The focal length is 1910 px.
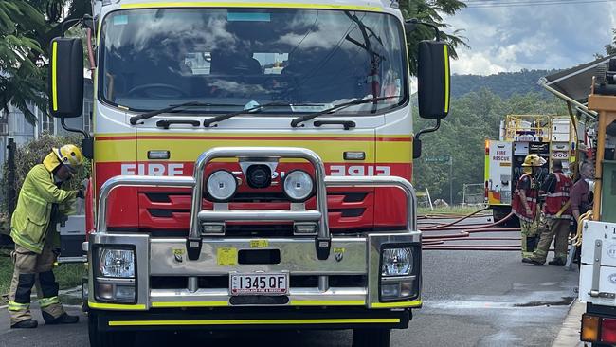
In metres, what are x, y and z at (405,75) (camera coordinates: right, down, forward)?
(0.70, -0.71, 13.83)

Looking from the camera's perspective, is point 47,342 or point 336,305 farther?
point 47,342

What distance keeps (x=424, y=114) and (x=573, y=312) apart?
21.0 feet

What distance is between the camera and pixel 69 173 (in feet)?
58.1

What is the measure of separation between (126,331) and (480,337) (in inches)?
172

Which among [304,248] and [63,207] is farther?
[63,207]

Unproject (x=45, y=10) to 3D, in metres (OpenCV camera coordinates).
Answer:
(-3.76, -2.33, 27.42)

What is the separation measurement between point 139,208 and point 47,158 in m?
5.08

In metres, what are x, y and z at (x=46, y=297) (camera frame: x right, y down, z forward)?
(-2.51, 1.19, 18.37)

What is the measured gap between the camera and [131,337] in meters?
14.7

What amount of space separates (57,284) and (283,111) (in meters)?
5.97

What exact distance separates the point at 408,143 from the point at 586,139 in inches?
537

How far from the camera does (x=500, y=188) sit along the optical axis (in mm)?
48687

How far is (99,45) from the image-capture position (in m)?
13.5

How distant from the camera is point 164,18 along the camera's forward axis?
13.6 meters

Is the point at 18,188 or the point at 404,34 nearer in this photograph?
the point at 404,34

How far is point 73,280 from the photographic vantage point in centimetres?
2409

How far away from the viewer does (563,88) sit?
20.0 metres

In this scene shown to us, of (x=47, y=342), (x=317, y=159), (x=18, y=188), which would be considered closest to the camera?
(x=317, y=159)

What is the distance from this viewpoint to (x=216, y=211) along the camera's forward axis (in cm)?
1248

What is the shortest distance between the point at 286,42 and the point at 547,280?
41.7 ft

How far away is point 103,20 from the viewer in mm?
13617

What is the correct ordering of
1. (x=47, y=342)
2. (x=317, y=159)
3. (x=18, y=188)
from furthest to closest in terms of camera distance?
(x=18, y=188)
(x=47, y=342)
(x=317, y=159)
